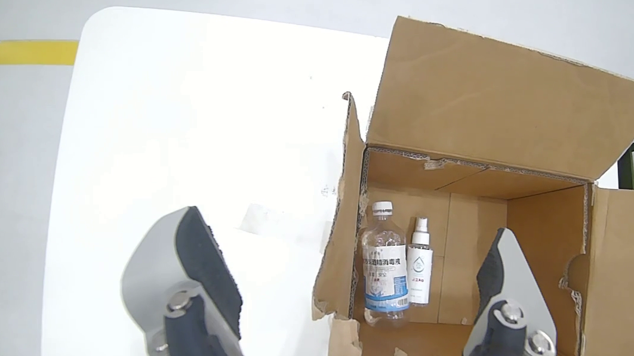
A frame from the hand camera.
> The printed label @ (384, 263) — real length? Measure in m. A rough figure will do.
About 0.09m.
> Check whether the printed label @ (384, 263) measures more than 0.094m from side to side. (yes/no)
no
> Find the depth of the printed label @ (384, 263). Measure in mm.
I'd estimate 395mm.
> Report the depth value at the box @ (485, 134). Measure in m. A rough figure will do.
That's 0.30m.
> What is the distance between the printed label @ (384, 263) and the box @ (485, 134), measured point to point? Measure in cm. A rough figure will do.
Roughly 20cm in a straight line.
